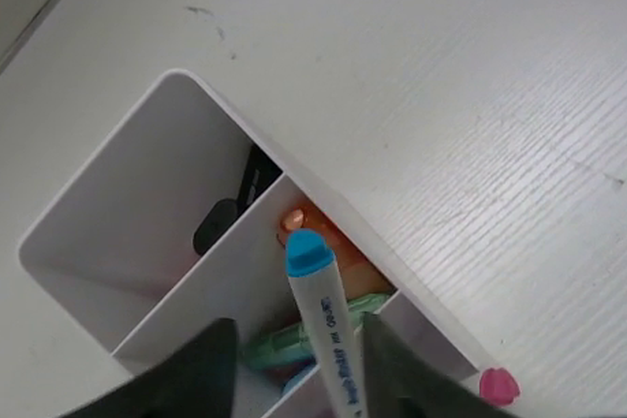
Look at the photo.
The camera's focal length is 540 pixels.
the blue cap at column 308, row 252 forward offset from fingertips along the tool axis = 0.019 m
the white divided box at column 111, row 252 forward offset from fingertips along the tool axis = 0.063 m
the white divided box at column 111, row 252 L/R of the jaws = left
